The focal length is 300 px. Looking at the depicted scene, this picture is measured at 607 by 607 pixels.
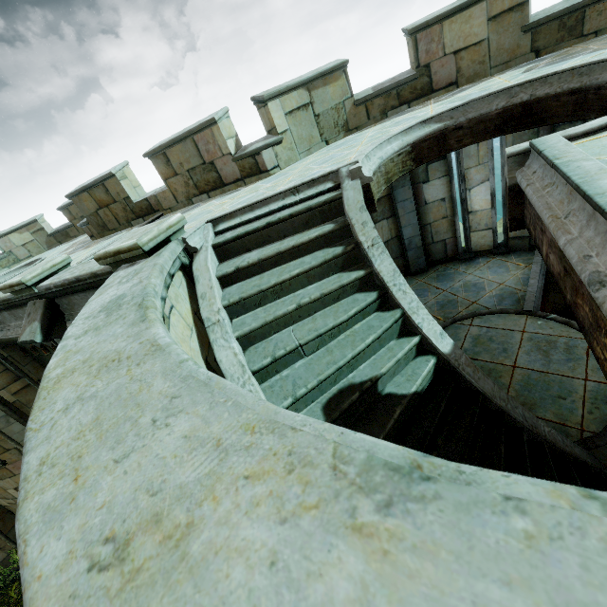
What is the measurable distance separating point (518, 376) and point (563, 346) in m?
1.11

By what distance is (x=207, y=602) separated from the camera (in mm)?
675

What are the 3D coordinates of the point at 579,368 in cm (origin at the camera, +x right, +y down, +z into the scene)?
(489, 115, 537)

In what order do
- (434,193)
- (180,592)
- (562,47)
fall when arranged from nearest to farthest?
1. (180,592)
2. (562,47)
3. (434,193)

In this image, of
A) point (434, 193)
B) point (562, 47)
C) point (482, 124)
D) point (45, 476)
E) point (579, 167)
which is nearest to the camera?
point (45, 476)

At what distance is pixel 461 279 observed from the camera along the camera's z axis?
28.0 ft

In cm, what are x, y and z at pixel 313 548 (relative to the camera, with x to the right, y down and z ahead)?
(2, 55, 68)

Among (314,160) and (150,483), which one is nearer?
(150,483)

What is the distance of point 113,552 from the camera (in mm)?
853

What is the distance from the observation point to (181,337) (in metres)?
3.40

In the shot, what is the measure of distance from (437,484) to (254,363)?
10.2 feet

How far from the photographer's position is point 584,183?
5.10 feet

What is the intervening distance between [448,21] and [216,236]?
22.0 feet

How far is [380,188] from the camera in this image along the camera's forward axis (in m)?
4.86

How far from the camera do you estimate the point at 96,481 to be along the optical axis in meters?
1.10

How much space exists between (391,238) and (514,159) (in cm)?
665

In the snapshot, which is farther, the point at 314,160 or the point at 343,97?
the point at 343,97

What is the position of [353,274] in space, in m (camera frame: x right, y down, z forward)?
(0.65, -0.38, 3.97)

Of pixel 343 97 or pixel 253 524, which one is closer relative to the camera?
pixel 253 524

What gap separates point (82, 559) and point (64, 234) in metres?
18.1

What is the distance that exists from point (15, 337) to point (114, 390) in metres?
7.81

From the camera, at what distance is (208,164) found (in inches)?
277

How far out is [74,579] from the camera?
2.72 ft
